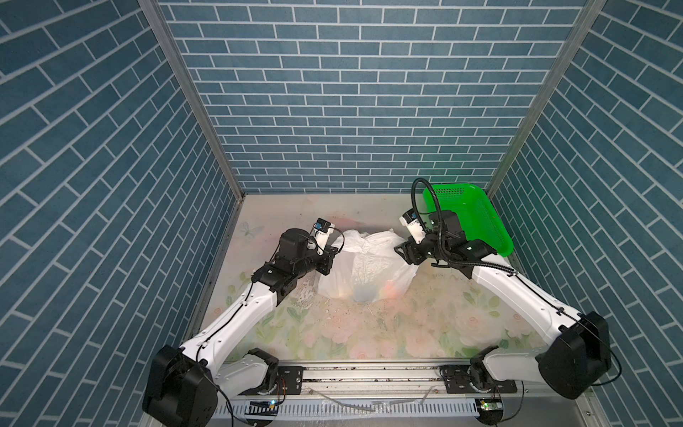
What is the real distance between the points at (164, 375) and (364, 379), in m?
0.539
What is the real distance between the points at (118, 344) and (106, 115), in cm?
53.5
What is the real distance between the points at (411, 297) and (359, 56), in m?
0.812
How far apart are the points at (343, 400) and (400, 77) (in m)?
1.000
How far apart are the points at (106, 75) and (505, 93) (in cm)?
115.3
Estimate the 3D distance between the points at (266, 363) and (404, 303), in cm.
47.3
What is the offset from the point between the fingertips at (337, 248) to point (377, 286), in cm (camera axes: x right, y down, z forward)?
13.0, 13.4, 6.4
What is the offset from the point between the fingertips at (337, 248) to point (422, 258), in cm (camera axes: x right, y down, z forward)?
24.3, 1.8, -7.4
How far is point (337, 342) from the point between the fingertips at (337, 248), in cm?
29.6
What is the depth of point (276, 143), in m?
1.071
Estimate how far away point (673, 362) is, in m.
0.549
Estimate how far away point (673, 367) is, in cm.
55.2
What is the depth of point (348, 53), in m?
0.815
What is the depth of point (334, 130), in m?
1.024
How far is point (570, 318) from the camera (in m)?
0.434
